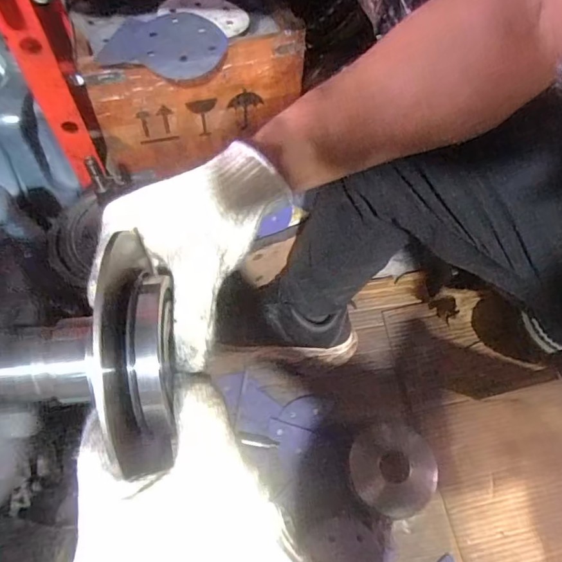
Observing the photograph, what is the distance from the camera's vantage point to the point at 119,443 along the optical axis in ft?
0.767

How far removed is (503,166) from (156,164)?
20.35 inches

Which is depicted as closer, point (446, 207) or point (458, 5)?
point (458, 5)

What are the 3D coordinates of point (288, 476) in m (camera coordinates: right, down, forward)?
(0.011, 0.289, 0.732)

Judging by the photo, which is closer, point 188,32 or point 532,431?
point 188,32

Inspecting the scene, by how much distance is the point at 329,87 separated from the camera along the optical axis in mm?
327

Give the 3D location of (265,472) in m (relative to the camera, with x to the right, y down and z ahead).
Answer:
(-0.023, 0.283, 0.731)

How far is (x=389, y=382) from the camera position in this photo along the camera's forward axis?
2.656ft

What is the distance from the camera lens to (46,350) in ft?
0.870

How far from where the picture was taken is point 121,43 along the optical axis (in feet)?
2.015

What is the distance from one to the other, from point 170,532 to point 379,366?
0.627m

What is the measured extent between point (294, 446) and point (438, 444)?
22.3 cm

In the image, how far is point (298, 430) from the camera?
0.765 meters

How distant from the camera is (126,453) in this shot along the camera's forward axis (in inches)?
9.13

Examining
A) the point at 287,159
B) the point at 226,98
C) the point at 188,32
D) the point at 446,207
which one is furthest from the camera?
the point at 226,98

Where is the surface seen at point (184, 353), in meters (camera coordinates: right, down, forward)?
(-0.054, 0.040, 0.274)

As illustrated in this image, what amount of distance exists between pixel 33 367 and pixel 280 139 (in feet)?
0.643

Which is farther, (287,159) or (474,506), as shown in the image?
(474,506)

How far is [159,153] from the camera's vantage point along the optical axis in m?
0.731

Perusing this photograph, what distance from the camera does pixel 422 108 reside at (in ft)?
1.092

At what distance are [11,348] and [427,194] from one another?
32.1 centimetres

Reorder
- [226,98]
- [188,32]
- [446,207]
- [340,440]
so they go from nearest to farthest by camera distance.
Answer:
1. [446,207]
2. [188,32]
3. [226,98]
4. [340,440]

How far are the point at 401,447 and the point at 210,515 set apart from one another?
58.3 centimetres
